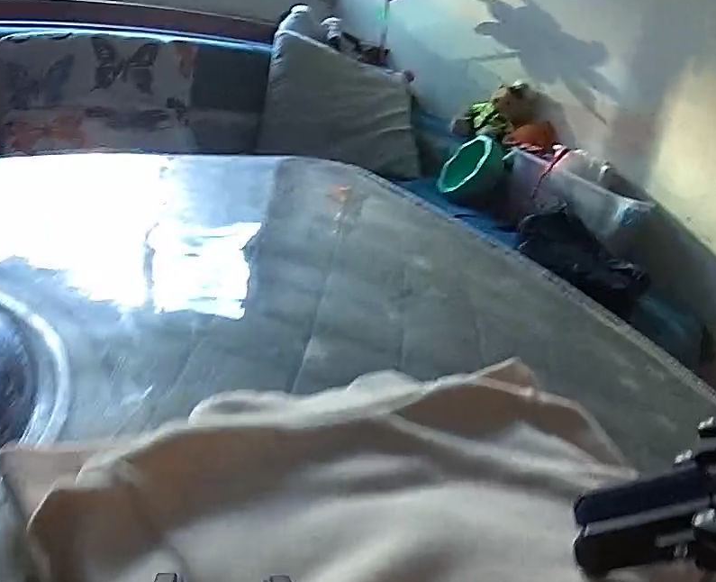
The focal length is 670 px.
> In this picture, how far from the camera is the surface at x=134, y=219 in meters? Digits only.
0.47
> What depth does the camera see the surface at x=222, y=141 at in meters? Digits only.
2.18
> Distance of the surface at x=521, y=271 from the lens in meters? Digits only.
0.58
> Quick one: the surface at x=466, y=259 or the surface at x=256, y=140, which is farther out from the camera?
surface at x=256, y=140
> Which is closest to the camera between the surface at x=78, y=86 and the surface at x=454, y=177?
surface at x=78, y=86
